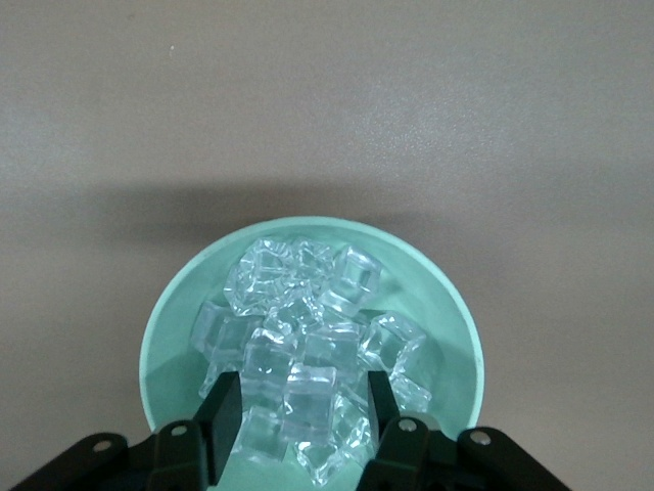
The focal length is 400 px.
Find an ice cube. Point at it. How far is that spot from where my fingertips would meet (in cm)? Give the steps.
Where the fingertips would meet: pixel (303, 391), depth ≈ 16.4 cm
Ice cube: pixel (353, 285), depth ≈ 18.5 cm
Ahead = object depth − fingertip depth = 18.5 − 16.4 = 2.1 cm
Right of the fingertips ≈ 2.2 cm
Down from the fingertips ≈ -4.2 cm
Total distance = √(ahead² + right² + down²) = √(2.1² + 2.2² + (-4.2)²) = 5.2 cm
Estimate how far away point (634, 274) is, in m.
0.200
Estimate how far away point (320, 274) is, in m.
0.182
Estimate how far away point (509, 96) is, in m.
0.184
